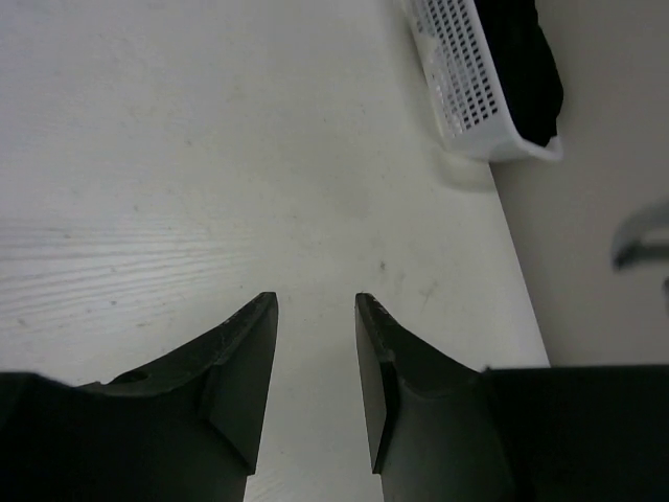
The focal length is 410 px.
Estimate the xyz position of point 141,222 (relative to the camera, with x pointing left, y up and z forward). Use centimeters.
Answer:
(11.6, 2.2, 25.4)

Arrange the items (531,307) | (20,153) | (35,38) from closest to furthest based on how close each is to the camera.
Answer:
(20,153) → (35,38) → (531,307)

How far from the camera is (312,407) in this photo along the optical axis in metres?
0.310

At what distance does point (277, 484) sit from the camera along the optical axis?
27.3 cm

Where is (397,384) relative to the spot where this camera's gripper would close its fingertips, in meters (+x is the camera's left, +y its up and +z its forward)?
(-0.016, -0.004, -0.082)

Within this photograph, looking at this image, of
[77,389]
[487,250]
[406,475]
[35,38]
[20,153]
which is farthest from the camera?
[487,250]

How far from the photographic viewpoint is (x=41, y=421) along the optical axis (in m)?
0.036

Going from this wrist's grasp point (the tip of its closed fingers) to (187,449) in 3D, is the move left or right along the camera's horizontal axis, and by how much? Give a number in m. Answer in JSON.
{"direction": "left", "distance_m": 0.017}

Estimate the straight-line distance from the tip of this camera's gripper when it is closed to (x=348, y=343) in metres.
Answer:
0.214

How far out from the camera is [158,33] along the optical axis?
298 mm

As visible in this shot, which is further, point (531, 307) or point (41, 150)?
point (531, 307)

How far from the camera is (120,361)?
22.5 centimetres

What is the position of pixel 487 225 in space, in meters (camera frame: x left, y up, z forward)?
(-0.250, 0.049, 0.631)

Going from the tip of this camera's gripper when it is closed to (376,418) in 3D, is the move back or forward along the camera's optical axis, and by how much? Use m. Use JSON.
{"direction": "back", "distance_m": 0.061}

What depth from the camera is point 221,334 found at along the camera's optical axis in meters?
0.101

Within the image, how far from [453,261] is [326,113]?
24.8cm

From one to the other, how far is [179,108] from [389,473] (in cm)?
29.0

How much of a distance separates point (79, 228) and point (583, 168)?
2.357ft

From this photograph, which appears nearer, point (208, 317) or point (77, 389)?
point (77, 389)

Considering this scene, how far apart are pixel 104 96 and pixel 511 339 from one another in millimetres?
575

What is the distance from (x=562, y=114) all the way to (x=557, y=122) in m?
0.015

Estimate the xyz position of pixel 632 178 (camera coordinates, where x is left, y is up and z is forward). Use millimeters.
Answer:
(-468, 120, 616)

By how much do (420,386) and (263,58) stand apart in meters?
0.374

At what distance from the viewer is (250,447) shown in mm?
106

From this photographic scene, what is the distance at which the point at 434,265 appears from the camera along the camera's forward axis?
0.490 metres

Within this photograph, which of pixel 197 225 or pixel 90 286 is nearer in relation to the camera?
pixel 90 286

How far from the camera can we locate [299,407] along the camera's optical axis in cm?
30.1
